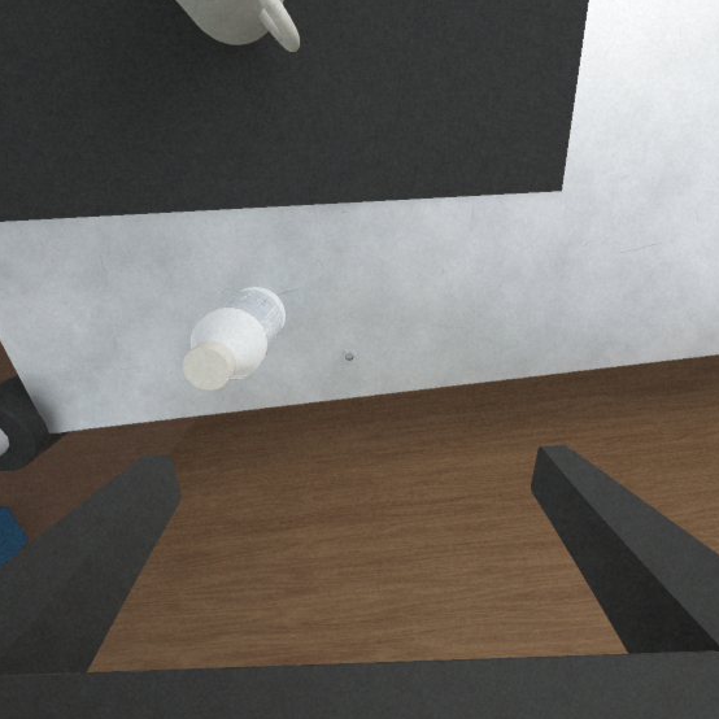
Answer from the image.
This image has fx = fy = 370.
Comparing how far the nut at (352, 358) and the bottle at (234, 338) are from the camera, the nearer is the bottle.
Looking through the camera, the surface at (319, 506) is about 49.1cm away.
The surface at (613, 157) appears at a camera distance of 31.4cm.
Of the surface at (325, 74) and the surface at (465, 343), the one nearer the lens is the surface at (325, 74).
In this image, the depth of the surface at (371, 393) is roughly 39.7cm.
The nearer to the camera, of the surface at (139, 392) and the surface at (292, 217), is the surface at (292, 217).
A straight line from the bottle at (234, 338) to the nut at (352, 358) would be 14.7cm long.
